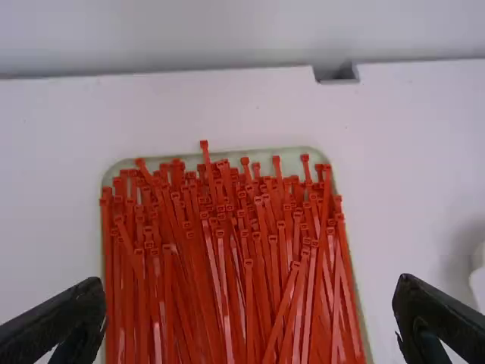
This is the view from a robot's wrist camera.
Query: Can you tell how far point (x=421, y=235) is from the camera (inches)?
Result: Roughly 14.1 in.
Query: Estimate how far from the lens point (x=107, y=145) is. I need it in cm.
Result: Roughly 33.5 cm.
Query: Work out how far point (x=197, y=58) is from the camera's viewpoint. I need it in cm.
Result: Roughly 38.8 cm.
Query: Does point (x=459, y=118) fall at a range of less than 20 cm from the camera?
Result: Nope.
